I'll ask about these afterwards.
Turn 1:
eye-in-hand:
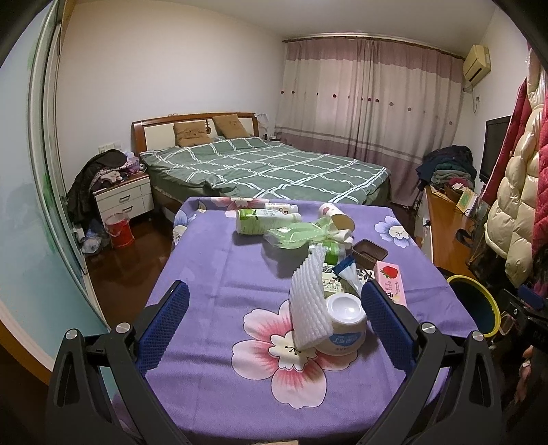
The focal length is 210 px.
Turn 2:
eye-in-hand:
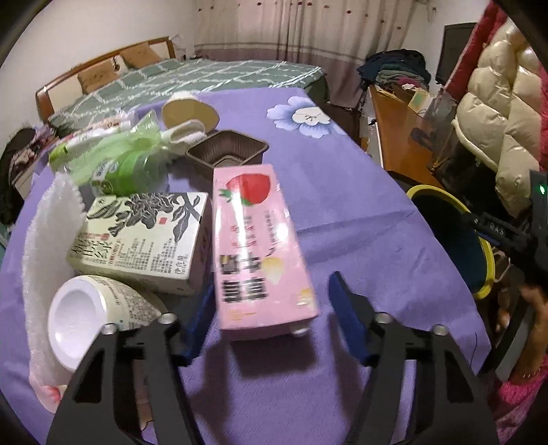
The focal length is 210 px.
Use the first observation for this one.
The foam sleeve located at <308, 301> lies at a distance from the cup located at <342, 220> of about 281 mm.
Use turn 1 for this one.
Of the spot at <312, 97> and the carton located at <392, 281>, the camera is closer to the carton located at <392, 281>.
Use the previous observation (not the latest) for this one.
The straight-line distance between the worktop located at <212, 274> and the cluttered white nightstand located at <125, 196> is 1812 mm.
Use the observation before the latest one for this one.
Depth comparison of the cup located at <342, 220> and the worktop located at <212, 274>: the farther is the cup.
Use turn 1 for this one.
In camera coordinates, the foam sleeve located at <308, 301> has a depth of 259 mm.
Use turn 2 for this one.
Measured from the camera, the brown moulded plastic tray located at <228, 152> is 239 mm away.
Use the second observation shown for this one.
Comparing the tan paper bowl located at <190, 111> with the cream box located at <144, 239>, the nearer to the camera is the cream box.
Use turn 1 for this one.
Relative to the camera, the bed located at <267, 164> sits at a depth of 1847 mm.
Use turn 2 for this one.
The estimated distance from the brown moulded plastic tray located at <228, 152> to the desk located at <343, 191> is 140 mm.
